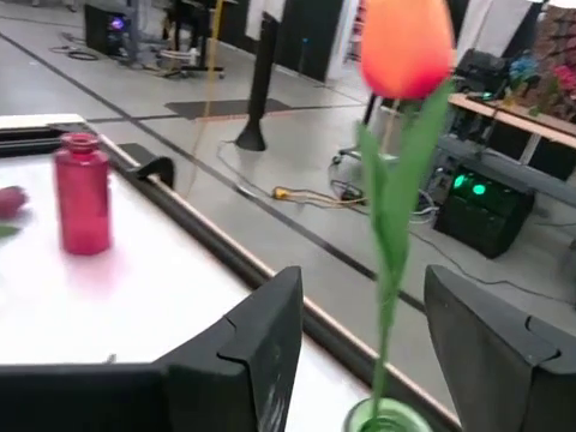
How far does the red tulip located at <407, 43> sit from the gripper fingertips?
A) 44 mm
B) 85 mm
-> B
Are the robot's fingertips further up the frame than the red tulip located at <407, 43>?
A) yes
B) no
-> B
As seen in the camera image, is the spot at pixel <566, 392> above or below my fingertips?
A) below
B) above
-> A
